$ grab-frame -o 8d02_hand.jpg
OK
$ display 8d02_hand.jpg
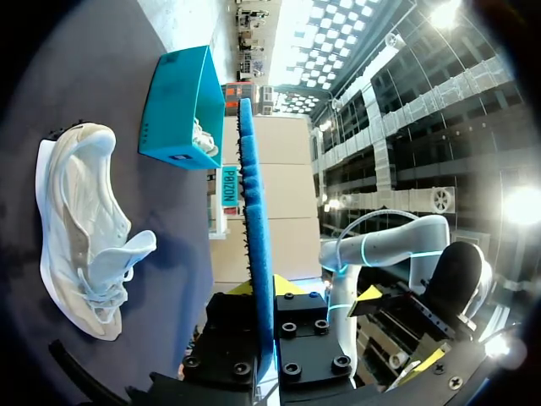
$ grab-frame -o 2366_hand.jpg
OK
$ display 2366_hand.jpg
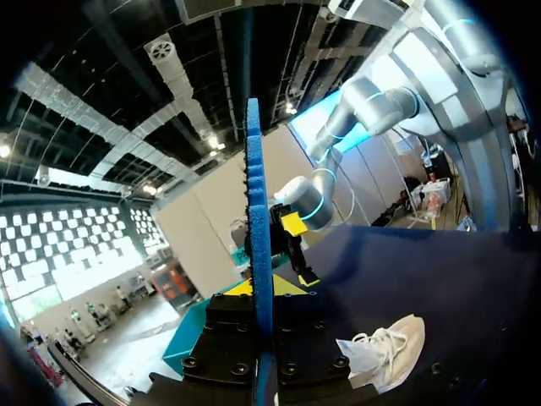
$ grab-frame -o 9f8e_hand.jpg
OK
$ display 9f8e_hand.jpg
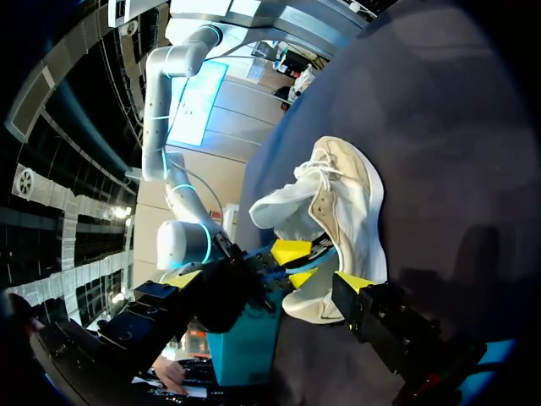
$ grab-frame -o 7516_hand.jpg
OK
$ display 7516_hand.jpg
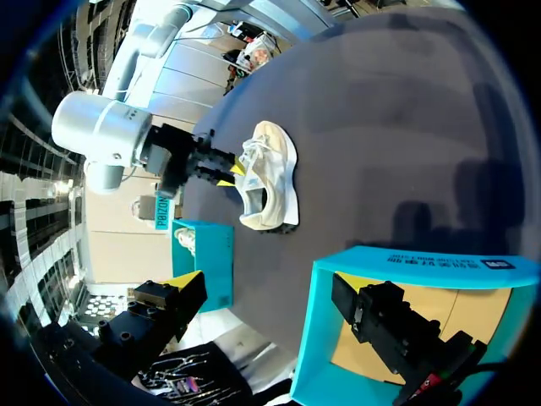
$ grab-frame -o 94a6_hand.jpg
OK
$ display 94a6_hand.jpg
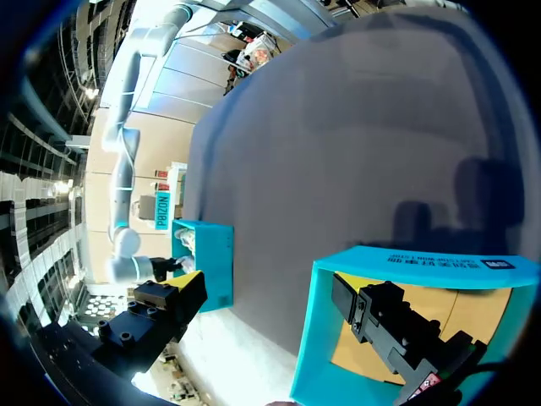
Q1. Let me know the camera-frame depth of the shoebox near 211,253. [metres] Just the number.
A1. 0.54

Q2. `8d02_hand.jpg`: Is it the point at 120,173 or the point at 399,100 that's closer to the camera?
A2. point at 120,173

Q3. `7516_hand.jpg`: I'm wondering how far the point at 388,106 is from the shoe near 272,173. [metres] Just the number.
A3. 0.28

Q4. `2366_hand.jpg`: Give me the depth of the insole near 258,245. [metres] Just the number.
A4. 0.07

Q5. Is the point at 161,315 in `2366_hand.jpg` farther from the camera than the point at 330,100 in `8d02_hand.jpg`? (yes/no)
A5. no

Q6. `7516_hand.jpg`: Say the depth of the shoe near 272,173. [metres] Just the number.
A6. 0.37

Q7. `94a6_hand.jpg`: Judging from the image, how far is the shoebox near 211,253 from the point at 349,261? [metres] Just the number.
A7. 0.45

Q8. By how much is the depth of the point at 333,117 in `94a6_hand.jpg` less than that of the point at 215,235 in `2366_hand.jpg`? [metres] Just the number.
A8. 2.10

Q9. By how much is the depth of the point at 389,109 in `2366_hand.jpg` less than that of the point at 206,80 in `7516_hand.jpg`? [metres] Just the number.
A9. 1.75

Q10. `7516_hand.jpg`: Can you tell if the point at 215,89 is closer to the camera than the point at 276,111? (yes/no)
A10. no

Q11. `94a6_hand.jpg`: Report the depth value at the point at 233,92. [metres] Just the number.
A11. 0.70

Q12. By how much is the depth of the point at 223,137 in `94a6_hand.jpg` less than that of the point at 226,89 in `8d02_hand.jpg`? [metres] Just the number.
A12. 2.73

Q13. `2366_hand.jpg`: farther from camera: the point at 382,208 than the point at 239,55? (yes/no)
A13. no

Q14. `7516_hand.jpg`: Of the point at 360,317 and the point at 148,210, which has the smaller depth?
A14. point at 360,317

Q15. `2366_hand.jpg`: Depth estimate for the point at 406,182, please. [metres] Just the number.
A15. 2.06

